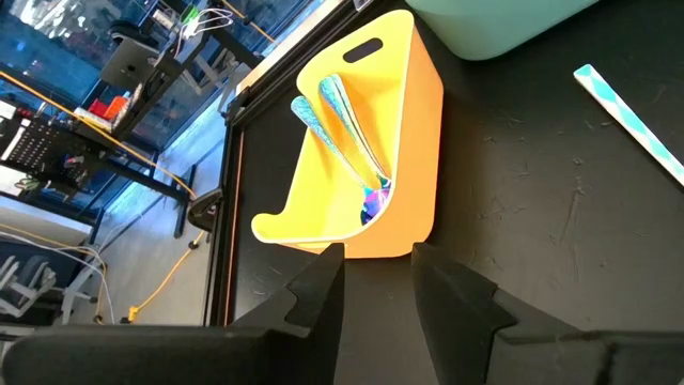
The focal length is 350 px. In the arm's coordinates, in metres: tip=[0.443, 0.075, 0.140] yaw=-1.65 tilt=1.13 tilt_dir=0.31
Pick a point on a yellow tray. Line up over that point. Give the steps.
Yellow tray: pixel (412, 139)
Spot straight below the gripper: (514, 339)
Error right in the image ≈ -0.014 m
Error up in the image ≈ 0.119 m
Image right, in the arm's axes = (cos(yaw), sin(yaw)) = (cos(-1.65), sin(-1.65)) = (-0.079, -0.997)
Image up, in the arm's axes = (-sin(yaw), cos(yaw)) = (0.997, -0.079)
Move = error right * image right + error up * image up = -0.014 * (-0.079, -0.997) + 0.119 * (0.997, -0.079) = (0.120, 0.005) m
Target = tip + move = (0.443, 0.075) + (0.120, 0.005) = (0.563, 0.080) m
Distance to move = sqrt(0.120^2 + 0.005^2) = 0.120 m
Lined up before the move (within 0.02 m)? 0.120 >= 0.02, so no
